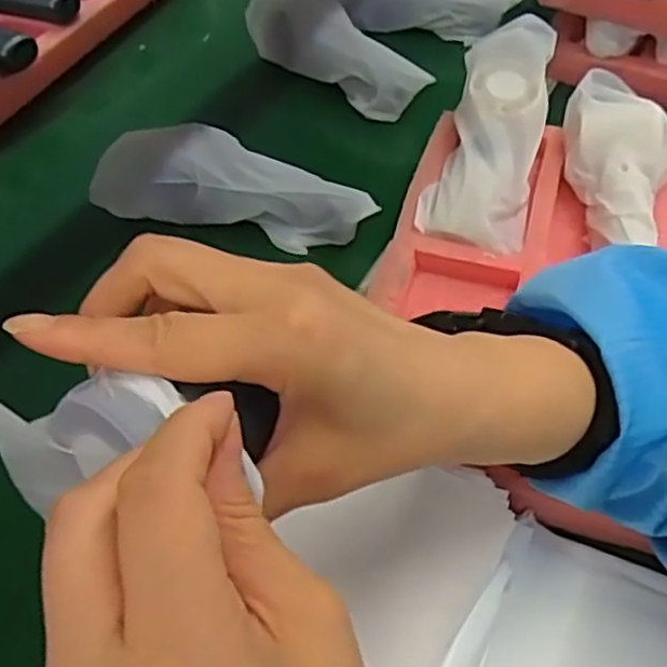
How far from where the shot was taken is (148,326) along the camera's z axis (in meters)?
0.222

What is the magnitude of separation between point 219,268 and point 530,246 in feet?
1.026

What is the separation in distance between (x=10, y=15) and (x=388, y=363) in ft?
2.007

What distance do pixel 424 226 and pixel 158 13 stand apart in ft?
1.449

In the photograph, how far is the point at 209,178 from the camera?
1.699ft

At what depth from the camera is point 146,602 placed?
15.3 cm

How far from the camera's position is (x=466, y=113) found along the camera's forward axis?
0.535 metres

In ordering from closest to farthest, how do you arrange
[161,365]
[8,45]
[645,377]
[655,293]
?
1. [161,365]
2. [645,377]
3. [655,293]
4. [8,45]

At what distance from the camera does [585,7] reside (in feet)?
2.016

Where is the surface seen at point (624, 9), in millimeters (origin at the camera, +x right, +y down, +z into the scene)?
(236, -263, 602)

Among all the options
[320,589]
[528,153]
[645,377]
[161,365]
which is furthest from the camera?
[528,153]

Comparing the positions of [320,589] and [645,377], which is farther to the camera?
[645,377]

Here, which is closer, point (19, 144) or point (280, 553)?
point (280, 553)

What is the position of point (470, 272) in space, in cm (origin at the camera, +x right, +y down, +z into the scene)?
(9.1, -4.1, 49.6)

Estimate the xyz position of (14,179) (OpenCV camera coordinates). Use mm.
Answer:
(-272, -131, 635)

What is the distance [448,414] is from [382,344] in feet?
0.111

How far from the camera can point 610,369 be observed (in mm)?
292

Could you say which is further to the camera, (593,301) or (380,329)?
(593,301)

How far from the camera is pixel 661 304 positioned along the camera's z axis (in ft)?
1.107

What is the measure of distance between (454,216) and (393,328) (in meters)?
0.257

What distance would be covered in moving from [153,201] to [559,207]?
29.5 cm

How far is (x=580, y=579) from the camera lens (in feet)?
1.240

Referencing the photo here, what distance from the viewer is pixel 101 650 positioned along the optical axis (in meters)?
0.155
